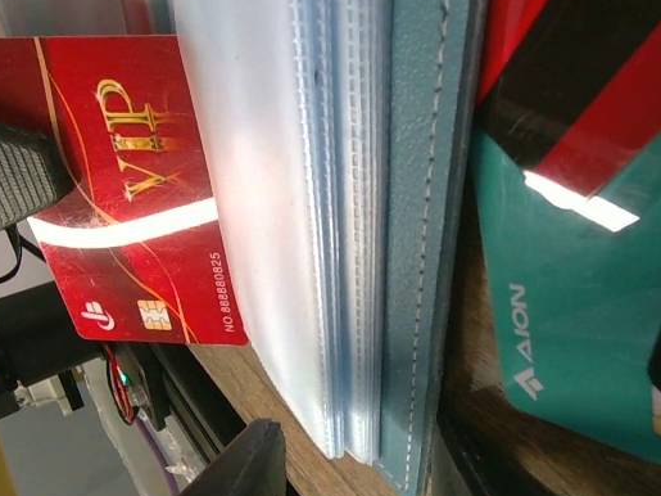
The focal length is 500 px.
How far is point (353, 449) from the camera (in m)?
0.104
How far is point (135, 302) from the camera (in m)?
0.138
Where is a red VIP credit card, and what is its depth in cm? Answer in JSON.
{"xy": [123, 190], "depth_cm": 12.2}
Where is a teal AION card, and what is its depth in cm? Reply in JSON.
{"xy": [585, 332], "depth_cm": 6.4}
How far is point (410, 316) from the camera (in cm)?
8.2
